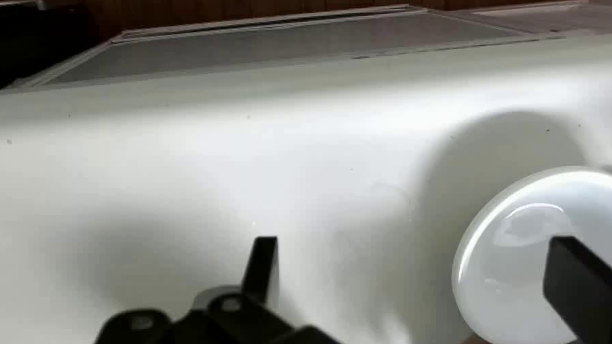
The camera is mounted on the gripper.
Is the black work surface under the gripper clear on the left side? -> The work surface is actually white, and apart from the gripper and a few small specks its left side looks clear.
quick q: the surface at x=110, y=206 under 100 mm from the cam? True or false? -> False.
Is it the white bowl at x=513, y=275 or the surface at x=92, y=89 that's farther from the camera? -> white bowl at x=513, y=275
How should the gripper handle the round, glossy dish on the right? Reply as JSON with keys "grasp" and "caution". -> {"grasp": "pinch the rim with one finger inside and one outside", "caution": "close gently, the glossy surface may be slippery"}
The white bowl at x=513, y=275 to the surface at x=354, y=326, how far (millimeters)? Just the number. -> 123
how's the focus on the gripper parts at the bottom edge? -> Soft, slightly blurry
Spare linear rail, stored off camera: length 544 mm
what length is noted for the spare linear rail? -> The spare linear rail is noted as 544 mm long.
